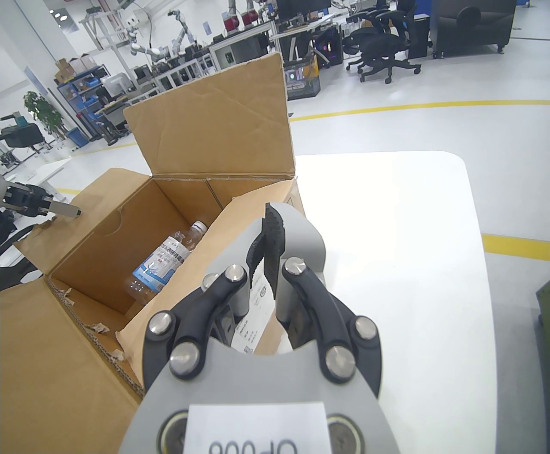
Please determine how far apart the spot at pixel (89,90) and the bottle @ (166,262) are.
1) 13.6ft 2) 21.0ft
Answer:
2) 21.0ft
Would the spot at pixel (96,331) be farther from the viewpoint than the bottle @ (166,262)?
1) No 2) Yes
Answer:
1) No
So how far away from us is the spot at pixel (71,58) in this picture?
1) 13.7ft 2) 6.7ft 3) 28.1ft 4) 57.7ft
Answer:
1) 13.7ft
